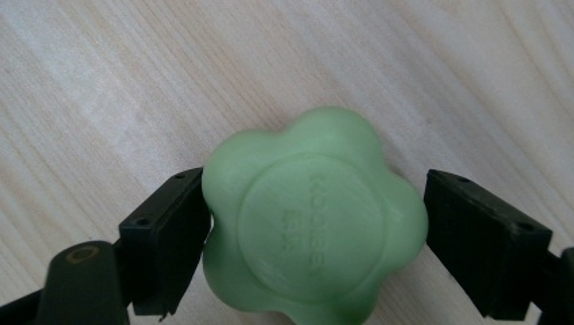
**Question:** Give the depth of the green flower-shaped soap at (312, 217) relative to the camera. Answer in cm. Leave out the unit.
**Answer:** 7.6

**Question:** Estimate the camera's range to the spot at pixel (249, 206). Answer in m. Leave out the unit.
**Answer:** 0.077

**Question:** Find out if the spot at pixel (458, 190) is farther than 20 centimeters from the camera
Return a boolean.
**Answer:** False

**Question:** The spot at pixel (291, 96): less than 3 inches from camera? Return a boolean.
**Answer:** False

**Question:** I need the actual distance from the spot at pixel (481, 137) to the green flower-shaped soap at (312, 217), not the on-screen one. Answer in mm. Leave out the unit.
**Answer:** 77

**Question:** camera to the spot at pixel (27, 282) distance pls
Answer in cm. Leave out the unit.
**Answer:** 11.2

